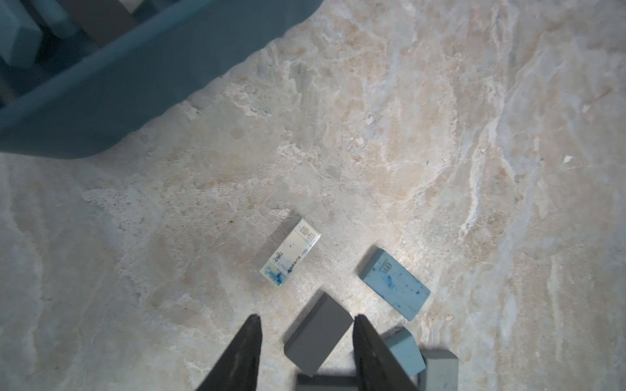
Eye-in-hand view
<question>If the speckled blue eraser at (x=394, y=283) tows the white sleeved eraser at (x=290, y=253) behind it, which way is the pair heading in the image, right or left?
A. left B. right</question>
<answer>B</answer>
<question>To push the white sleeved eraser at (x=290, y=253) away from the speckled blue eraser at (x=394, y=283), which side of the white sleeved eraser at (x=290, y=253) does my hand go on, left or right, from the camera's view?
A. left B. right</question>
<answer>B</answer>
